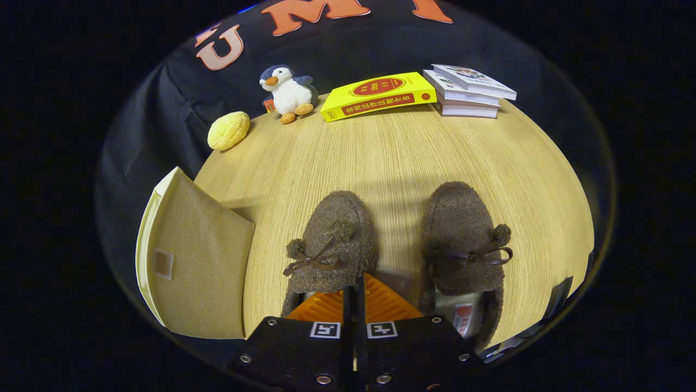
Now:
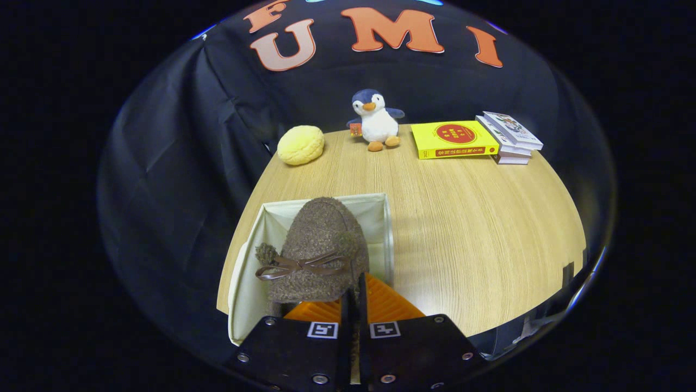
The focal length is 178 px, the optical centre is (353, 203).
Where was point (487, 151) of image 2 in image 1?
[418, 99]
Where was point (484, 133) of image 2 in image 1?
[419, 80]
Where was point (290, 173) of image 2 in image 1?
[222, 159]
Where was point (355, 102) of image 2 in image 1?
[260, 81]
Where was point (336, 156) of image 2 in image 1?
[255, 136]
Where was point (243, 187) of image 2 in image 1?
hidden
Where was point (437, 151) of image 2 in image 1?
[344, 109]
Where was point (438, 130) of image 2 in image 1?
[357, 88]
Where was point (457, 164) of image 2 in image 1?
[374, 121]
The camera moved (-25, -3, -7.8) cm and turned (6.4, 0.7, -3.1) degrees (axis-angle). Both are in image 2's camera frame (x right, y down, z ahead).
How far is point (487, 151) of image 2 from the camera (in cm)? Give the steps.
In image 1: (418, 99)
Lens distortion: too large to triangulate
Depth by eye ≈ 39.5 cm
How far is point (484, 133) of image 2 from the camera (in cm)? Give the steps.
In image 1: (419, 80)
Lens distortion: too large to triangulate
Depth by eye ≈ 41.4 cm
